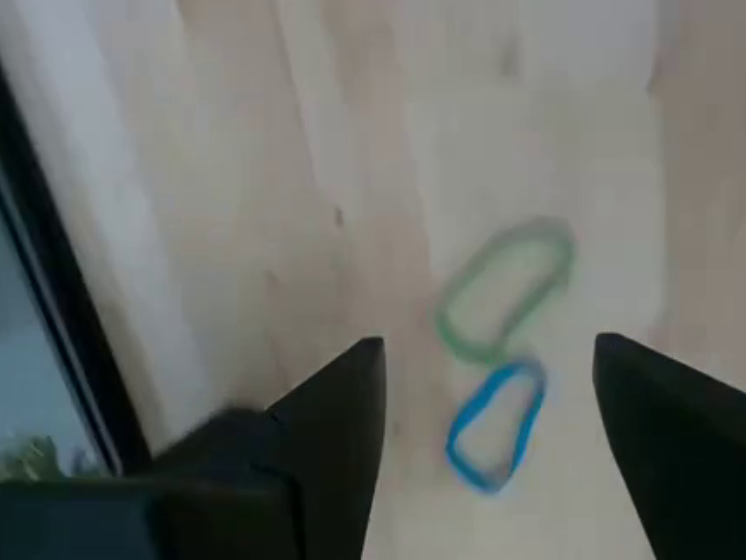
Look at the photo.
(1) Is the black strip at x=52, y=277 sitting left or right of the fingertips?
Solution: left
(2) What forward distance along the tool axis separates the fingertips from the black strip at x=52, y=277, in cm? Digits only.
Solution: 18.0
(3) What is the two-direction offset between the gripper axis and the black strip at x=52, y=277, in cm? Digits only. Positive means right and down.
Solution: [-21.7, 5.8]
